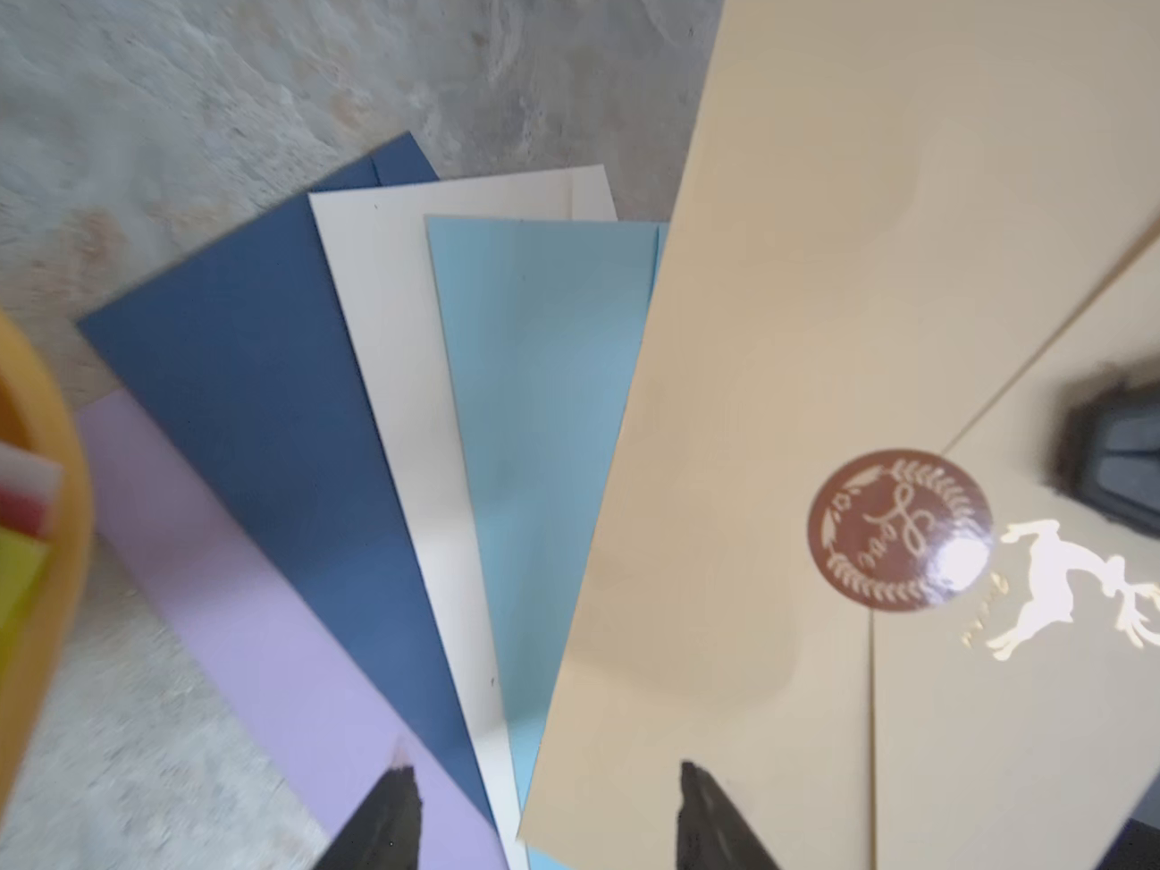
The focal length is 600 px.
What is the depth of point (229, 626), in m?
0.163
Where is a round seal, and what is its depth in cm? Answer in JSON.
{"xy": [899, 523], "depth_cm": 12.0}
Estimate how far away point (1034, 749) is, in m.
0.119
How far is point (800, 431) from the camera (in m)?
0.123
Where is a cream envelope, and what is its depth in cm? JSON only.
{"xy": [369, 221], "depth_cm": 18.0}
